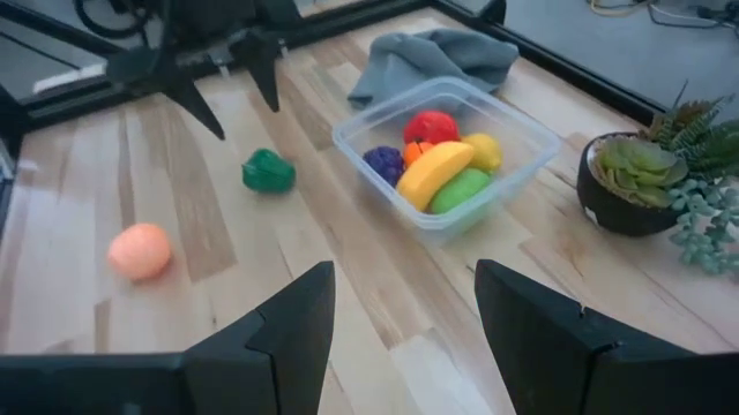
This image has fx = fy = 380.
Of the green pepper near (268, 172) and the banana near (442, 161), the one with less distance to the fingertips is the banana.
In the photo, the vegetable near (432, 126) is found to the right of the gripper.
To be level with the vegetable near (432, 126), the gripper must still advance 309mm.
